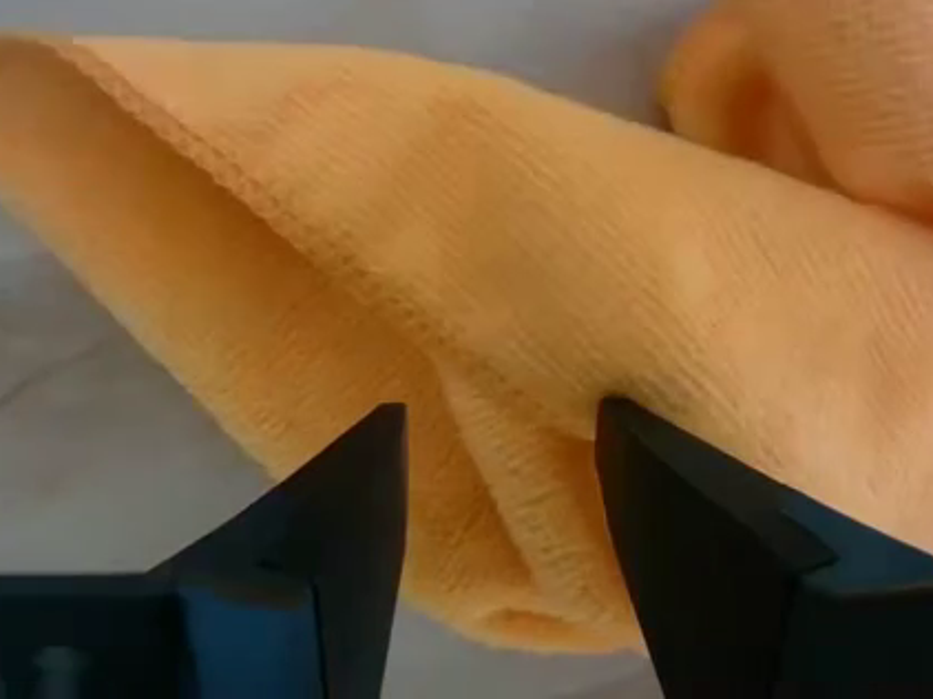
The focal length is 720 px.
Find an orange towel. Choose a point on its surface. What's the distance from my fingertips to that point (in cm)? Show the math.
Where the fingertips would meet: pixel (499, 433), depth ~ 11.0 cm
Orange towel: pixel (361, 224), depth ~ 10.6 cm
Forward = object depth - fingertip depth = 10.6 - 11.0 = -0.4 cm
Right of the fingertips ~ -2.1 cm
Down from the fingertips ~ -3.1 cm
Total distance = sqrt(forward**2 + right**2 + down**2) = sqrt((-0.4)**2 + (-2.1)**2 + (-3.1)**2) = 3.8 cm
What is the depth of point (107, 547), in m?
0.127
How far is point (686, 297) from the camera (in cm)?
10.1
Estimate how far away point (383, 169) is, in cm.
10.7
